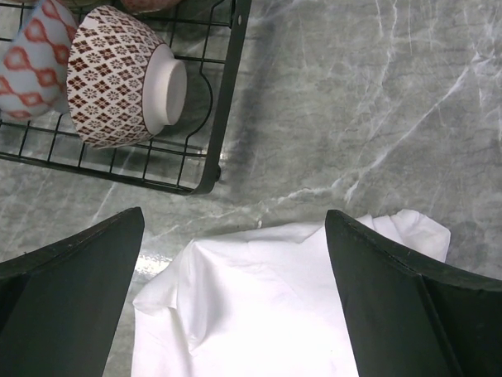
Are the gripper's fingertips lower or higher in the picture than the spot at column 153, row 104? lower
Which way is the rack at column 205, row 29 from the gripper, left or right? left
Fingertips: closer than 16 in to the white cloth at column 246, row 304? yes
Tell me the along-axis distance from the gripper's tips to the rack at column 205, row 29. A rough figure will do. 25 cm
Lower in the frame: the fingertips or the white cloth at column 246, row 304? the white cloth at column 246, row 304
